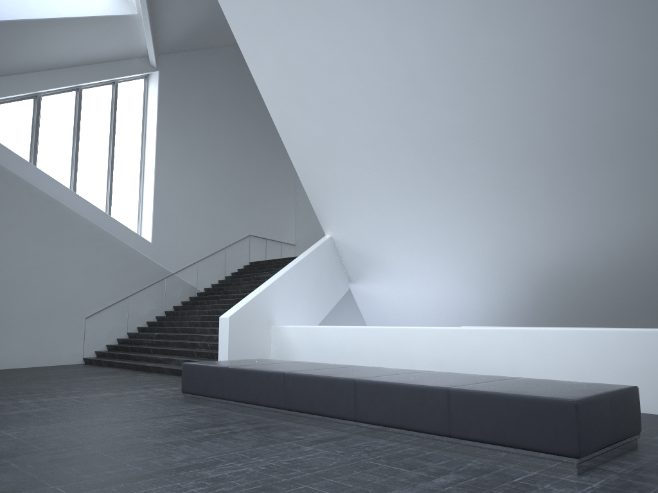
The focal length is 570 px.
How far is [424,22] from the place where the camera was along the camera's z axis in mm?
9102

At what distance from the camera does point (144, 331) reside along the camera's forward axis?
57.3 feet

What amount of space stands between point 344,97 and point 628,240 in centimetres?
598

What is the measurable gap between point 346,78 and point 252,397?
675 cm

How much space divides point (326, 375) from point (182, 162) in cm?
1506

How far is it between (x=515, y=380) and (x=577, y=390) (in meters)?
0.92

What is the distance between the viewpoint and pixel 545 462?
14.9ft

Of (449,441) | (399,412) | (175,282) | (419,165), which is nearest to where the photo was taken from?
(449,441)

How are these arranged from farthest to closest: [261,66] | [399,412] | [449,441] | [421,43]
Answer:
1. [261,66]
2. [421,43]
3. [399,412]
4. [449,441]

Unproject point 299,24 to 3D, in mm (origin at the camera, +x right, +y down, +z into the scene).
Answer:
(-559, -4257, 10895)

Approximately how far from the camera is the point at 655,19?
696cm

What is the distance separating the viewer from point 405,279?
16016 millimetres

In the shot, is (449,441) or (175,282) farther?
(175,282)

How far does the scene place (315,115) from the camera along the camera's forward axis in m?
12.8

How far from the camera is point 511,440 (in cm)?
472

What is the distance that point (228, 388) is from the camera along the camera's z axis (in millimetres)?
7533

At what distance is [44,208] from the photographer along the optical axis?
49.9ft

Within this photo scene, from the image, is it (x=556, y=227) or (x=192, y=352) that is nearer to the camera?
(x=556, y=227)

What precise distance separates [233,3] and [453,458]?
10.0 m

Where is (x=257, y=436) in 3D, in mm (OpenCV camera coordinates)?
(-730, 1942, 5809)

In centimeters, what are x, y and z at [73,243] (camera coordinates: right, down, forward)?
(-714, -8, 1593)

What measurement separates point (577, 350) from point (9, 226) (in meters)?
13.3

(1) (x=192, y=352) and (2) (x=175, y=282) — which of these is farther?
(2) (x=175, y=282)
